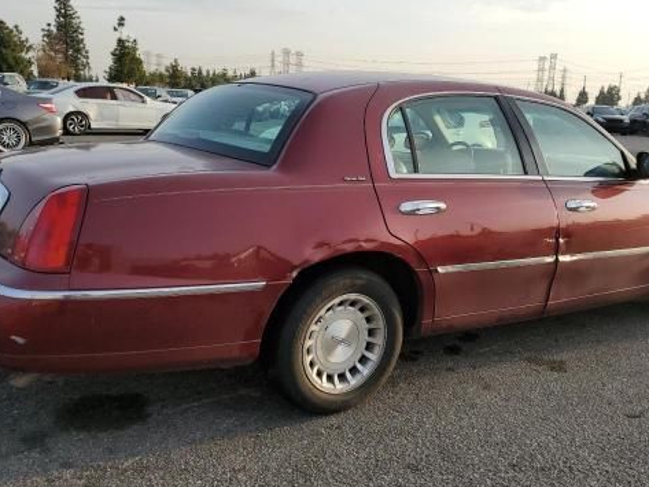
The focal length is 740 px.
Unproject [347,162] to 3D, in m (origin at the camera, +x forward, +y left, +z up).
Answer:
(3.39, -0.11, 0.37)

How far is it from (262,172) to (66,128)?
15.7m

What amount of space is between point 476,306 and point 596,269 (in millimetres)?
958

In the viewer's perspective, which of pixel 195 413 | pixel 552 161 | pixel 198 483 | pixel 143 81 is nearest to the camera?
pixel 198 483

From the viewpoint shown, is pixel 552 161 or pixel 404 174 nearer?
pixel 404 174

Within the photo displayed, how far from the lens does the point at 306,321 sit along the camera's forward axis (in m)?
3.25

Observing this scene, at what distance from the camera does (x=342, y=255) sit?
333cm

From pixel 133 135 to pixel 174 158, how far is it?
17.0 meters

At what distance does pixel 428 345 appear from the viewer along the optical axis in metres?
4.47

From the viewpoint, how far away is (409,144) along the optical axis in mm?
3665

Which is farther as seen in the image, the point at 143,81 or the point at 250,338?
the point at 143,81

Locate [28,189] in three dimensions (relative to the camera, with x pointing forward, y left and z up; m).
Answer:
(2.98, 1.18, 0.21)

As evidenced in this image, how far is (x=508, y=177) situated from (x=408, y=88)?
73 centimetres

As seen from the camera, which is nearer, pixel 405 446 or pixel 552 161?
pixel 405 446

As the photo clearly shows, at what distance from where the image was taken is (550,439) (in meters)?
3.31

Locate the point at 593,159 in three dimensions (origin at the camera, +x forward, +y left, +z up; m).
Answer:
(4.47, -1.64, 0.51)

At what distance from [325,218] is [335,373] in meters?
0.78

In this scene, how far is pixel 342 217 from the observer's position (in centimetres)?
327

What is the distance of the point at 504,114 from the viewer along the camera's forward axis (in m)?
4.11

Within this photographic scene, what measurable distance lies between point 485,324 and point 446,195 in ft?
2.59

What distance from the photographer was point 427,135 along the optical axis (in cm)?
375

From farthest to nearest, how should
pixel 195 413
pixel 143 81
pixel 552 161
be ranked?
pixel 143 81
pixel 552 161
pixel 195 413

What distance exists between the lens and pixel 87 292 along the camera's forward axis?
2801 mm
